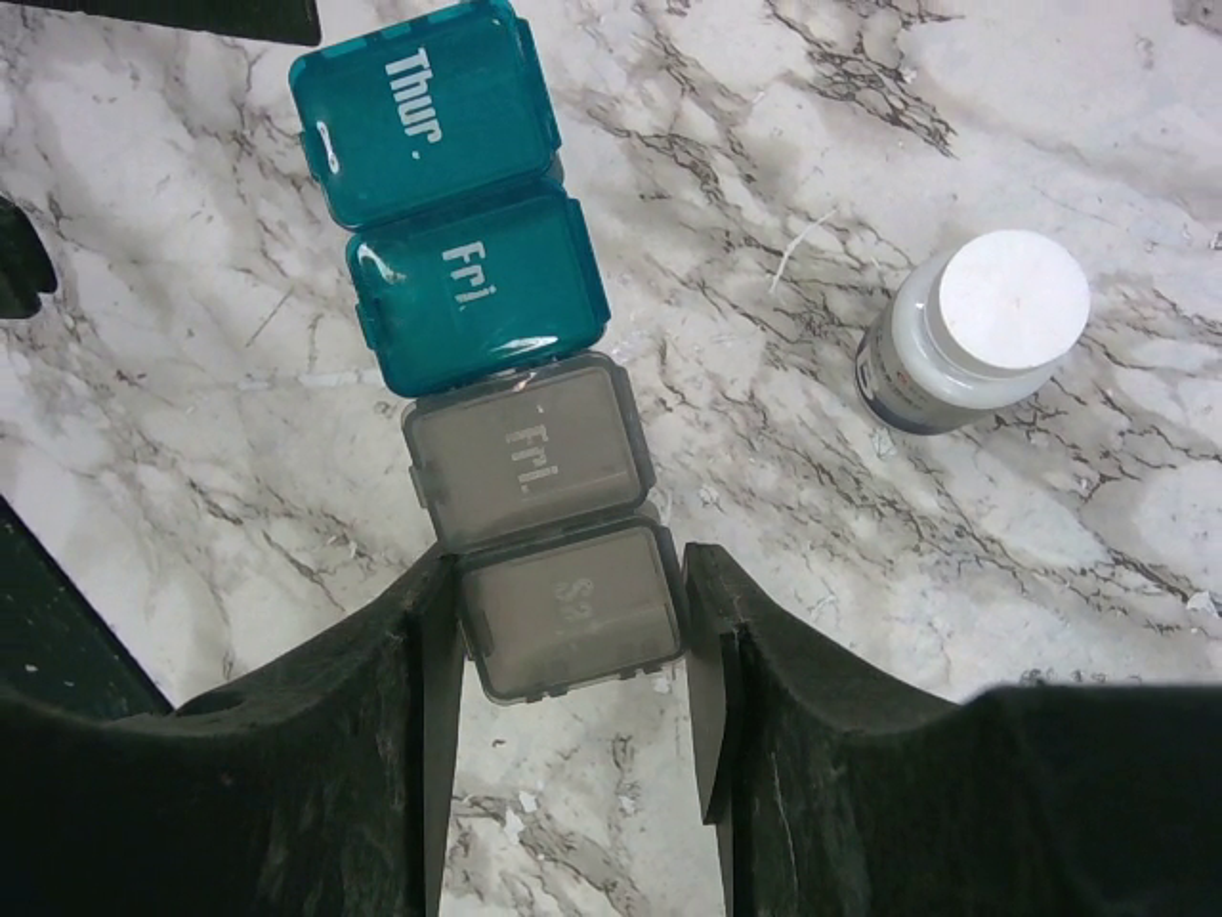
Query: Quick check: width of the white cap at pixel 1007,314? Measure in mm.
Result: 40 millimeters
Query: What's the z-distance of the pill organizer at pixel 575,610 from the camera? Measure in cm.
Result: 13.0 centimeters
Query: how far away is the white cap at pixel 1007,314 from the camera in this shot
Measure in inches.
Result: 7.7 inches
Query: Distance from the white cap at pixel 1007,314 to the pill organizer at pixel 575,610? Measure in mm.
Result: 144 millimeters
